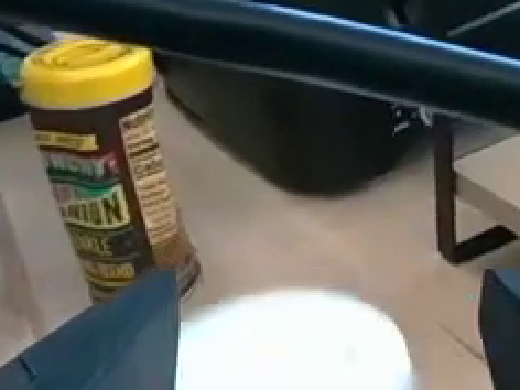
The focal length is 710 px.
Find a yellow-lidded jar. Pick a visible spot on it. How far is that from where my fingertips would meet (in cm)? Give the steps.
Where the fingertips would meet: pixel (336, 297), depth ≈ 10.9 cm
Yellow-lidded jar: pixel (84, 76), depth ≈ 24.8 cm
Forward = object depth − fingertip depth = 24.8 − 10.9 = 13.9 cm
Right of the fingertips ≈ -7.4 cm
Down from the fingertips ≈ -5.3 cm
Total distance = √(forward² + right² + down²) = √(13.9² + (-7.4)² + (-5.3)²) = 16.6 cm
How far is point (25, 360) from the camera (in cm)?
7.4
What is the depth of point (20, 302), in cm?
31.8
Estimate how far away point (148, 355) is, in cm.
8.7
